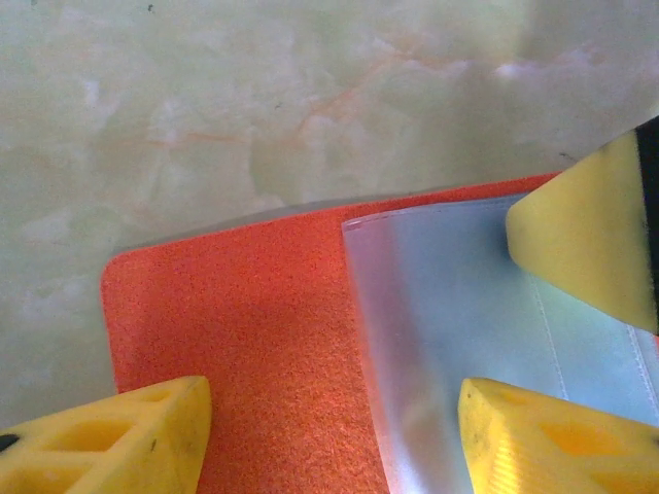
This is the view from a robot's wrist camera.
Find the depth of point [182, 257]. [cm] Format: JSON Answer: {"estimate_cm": 10.1}
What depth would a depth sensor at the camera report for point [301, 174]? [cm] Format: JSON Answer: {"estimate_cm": 11.0}
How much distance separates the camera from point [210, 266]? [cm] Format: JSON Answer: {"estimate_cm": 10.1}
